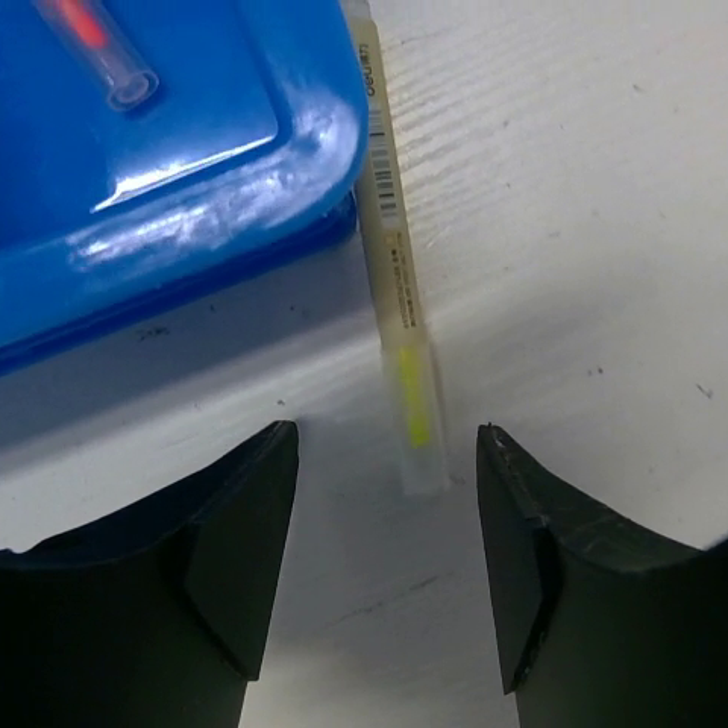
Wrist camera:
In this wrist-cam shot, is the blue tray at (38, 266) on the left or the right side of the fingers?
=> left
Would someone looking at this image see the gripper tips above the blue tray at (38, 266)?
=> no
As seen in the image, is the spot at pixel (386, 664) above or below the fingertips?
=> below
